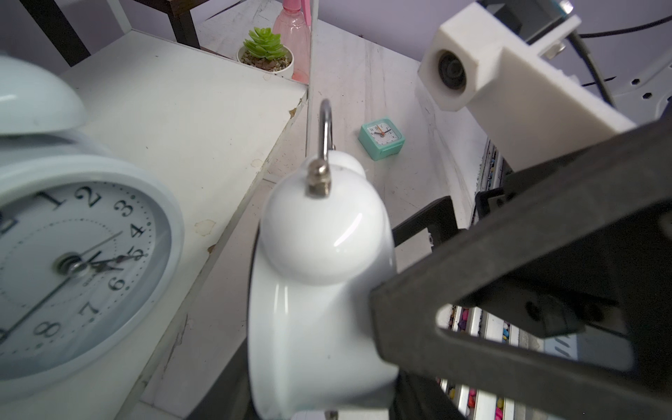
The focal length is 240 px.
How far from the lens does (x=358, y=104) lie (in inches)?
19.60

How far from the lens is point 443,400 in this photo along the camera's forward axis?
0.202 ft

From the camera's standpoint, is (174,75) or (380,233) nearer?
(380,233)

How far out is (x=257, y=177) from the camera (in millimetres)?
177

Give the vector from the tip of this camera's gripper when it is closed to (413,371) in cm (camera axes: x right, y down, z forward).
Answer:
(2.0, -1.4, -3.9)

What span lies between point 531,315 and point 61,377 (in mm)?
192

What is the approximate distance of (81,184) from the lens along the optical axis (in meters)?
0.08

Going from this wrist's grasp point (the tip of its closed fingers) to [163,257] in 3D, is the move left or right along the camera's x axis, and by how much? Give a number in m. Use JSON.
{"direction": "left", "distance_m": 0.083}

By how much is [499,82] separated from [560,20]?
29mm

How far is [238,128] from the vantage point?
0.641ft

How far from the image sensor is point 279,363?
0.201 ft

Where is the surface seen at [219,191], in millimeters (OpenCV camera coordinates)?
(-78, -11, 165)

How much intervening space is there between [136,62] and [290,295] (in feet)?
0.91

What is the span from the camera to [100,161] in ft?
0.26

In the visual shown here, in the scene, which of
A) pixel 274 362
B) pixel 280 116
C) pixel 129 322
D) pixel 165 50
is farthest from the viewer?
pixel 165 50

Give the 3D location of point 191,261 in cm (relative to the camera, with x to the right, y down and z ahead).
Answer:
(-8.2, 3.0, 13.9)

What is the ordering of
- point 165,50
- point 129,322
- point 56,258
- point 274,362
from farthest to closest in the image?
point 165,50 → point 129,322 → point 56,258 → point 274,362

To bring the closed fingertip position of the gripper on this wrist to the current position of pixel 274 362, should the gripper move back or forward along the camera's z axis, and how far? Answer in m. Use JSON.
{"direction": "back", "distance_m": 0.034}

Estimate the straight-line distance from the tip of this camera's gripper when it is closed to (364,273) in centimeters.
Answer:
4.7

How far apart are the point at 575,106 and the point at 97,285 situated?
0.20 m

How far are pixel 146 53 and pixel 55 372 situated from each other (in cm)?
25.8

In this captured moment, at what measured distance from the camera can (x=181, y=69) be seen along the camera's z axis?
224 millimetres

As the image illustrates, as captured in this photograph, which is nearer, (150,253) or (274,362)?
(274,362)

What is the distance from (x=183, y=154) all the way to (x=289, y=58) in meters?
0.31

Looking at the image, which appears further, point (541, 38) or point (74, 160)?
point (541, 38)

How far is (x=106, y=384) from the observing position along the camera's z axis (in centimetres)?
10.7

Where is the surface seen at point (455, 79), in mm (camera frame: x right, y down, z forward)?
(59, -57, 112)
